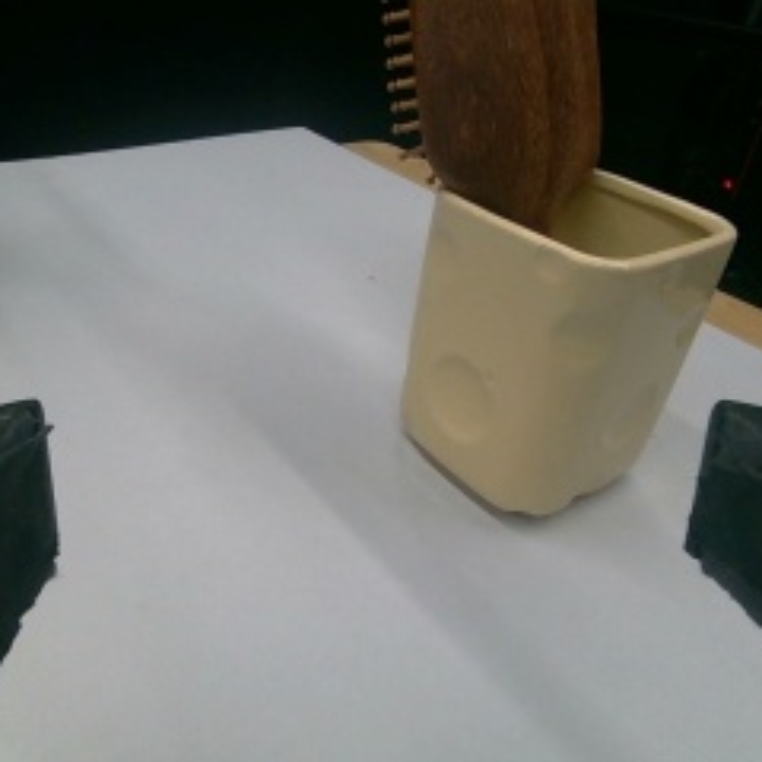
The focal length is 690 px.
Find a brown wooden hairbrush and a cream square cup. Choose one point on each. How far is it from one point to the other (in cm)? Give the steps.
Brown wooden hairbrush: pixel (493, 58), depth ≈ 21.1 cm
Cream square cup: pixel (560, 315), depth ≈ 21.0 cm
Difference in the image plane ≈ 8.2 cm
Depth difference = 21.1 − 21.0 = 0.1 cm
Straight-line distance = √(difference in the image plane² + depth difference²) = √(8.2² + 0.1²) = 8.2 cm
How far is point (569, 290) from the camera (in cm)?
20.4
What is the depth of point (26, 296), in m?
0.377
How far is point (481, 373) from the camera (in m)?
0.241
